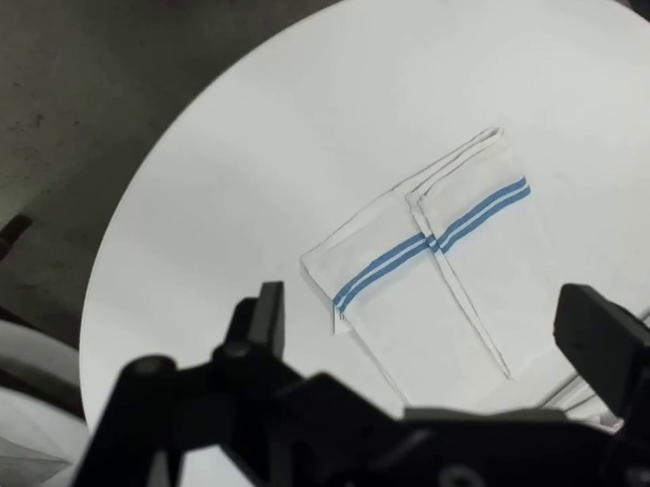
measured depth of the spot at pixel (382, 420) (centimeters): 8.7
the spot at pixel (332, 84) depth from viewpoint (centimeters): 49.8
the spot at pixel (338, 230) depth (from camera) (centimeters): 55.1
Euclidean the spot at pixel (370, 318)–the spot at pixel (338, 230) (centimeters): 11.9
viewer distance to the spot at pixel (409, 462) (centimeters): 7.6
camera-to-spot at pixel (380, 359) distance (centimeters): 61.5
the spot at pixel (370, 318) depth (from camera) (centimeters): 59.3
